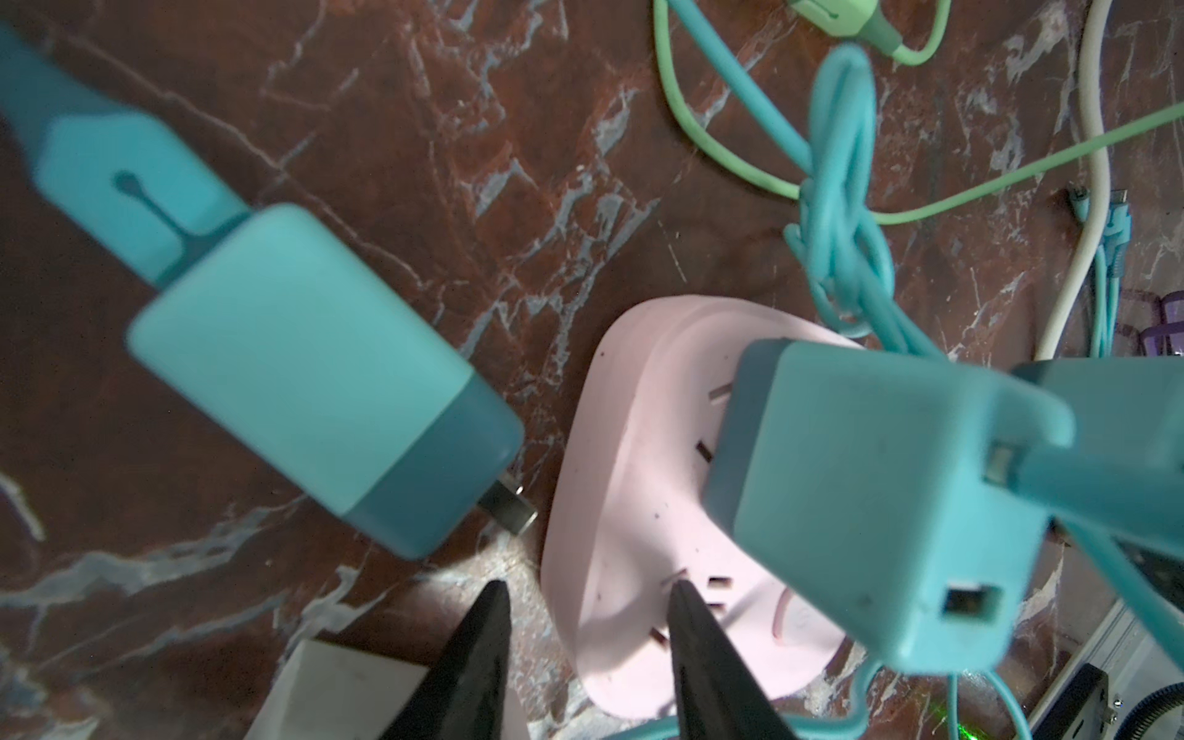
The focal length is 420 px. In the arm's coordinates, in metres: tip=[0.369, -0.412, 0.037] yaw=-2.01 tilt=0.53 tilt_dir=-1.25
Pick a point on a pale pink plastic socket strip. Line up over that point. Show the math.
Pale pink plastic socket strip: at (631, 530)
Spot straight below the gripper: (586, 608)
Error right in the picture ≈ 0.008 m
Error up in the picture ≈ 0.018 m
Picture right, in the arm's axes = (cos(yaw), sin(yaw)) = (cos(-2.01), sin(-2.01)) = (-0.425, -0.905)
Picture up, in the arm's axes = (-sin(yaw), cos(yaw)) = (0.905, -0.425)
Move = error right × picture right + error up × picture up = 0.008 × (-0.425, -0.905) + 0.018 × (0.905, -0.425) = (0.013, -0.015) m
Target = tip + move = (0.369, -0.412) + (0.013, -0.015) = (0.382, -0.427) m
Distance to move = √(0.013² + (-0.015)²) = 0.01985 m
Lined up before the move (within 0.02 m)? 0.01985 < 0.02, so yes
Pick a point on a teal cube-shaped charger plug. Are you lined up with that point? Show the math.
Teal cube-shaped charger plug: at (848, 491)
Spot straight below the gripper: (586, 608)
Error right in the picture ≈ 0.026 m
Error up in the picture ≈ 0.037 m
Picture right, in the arm's axes = (cos(yaw), sin(yaw)) = (cos(-2.01), sin(-2.01)) = (-0.425, -0.905)
Picture up, in the arm's axes = (-sin(yaw), cos(yaw)) = (0.905, -0.425)
Move = error right × picture right + error up × picture up = 0.026 × (-0.425, -0.905) + 0.037 × (0.905, -0.425) = (0.022, -0.039) m
Target = tip + move = (0.369, -0.412) + (0.022, -0.039) = (0.391, -0.451) m
Distance to move = √(0.022² + (-0.039)²) = 0.045 m
Lined up (within 0.02 m)? 0.045 ≥ 0.02, so no
